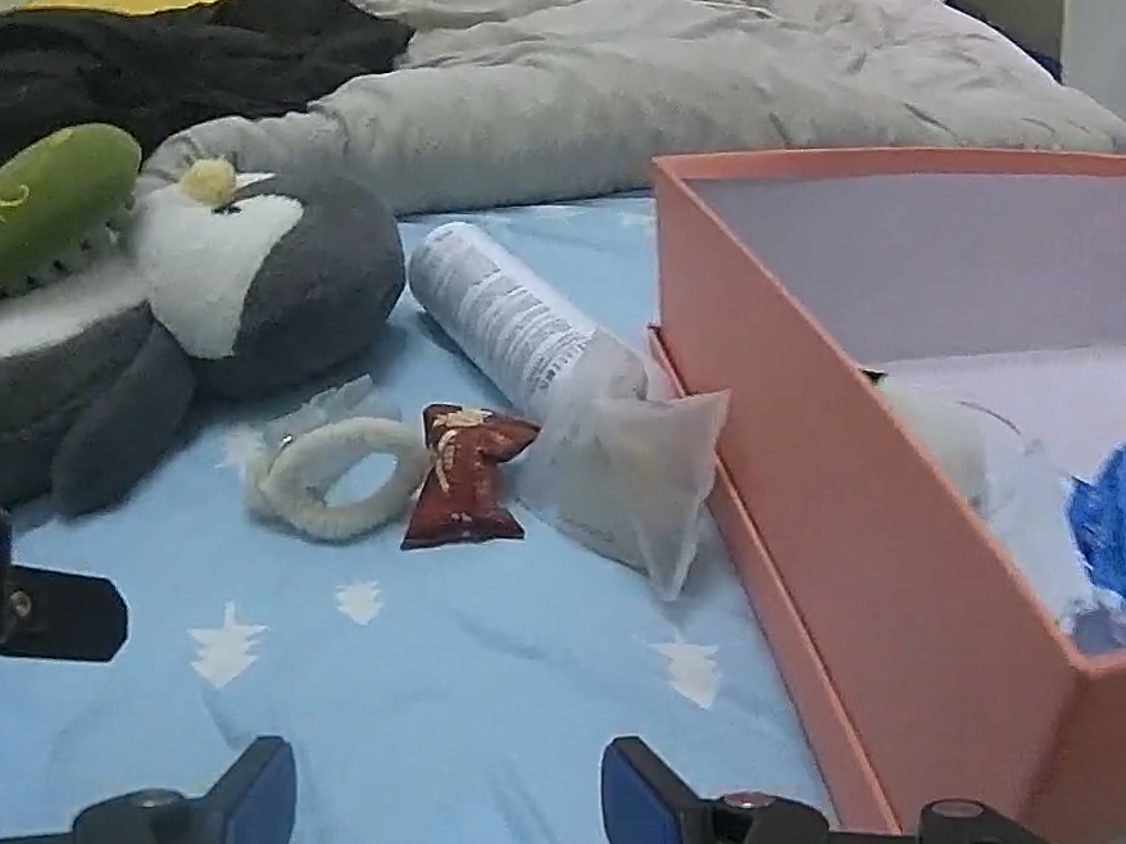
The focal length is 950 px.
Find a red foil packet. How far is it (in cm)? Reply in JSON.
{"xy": [471, 440], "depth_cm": 40.0}
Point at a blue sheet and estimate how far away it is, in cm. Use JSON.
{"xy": [449, 695], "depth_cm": 31.6}
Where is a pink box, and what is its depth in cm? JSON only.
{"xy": [1112, 295], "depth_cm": 43.7}
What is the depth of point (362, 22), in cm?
91.3
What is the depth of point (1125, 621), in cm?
23.2
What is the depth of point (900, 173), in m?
0.408
